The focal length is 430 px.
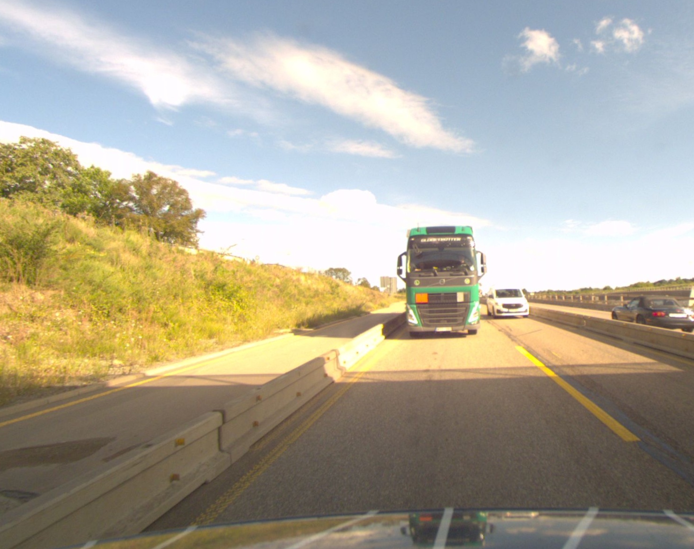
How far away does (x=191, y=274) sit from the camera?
23.3m

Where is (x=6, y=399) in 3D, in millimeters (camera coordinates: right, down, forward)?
(-4737, 1852, 7548)

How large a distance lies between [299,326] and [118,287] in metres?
6.92

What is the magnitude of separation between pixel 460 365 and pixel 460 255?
7.07 meters

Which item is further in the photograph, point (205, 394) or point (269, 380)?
point (269, 380)

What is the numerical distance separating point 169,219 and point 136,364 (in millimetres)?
56103

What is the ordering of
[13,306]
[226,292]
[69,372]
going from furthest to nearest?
[226,292] > [13,306] > [69,372]

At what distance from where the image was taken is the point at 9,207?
57.9 ft

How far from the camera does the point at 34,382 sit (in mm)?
9119

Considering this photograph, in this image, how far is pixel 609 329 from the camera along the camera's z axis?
11.4m

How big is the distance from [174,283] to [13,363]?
8.49 m

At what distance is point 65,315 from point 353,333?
8876mm

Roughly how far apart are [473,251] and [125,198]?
5778cm

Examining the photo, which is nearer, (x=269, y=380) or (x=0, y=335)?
(x=269, y=380)

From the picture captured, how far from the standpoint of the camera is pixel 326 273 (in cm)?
5475

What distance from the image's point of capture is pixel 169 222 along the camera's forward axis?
64.2m

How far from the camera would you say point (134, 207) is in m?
63.2

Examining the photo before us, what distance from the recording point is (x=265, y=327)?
17.3 meters

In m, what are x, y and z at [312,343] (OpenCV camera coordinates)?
(-0.94, 2.34, 14.90)

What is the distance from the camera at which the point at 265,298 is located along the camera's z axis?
25629 millimetres

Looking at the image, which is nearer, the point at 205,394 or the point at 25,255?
the point at 205,394

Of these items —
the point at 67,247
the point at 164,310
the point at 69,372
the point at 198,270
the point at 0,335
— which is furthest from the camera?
the point at 198,270

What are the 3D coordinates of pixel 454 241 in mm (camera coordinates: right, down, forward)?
(3735, -1120, 14152)
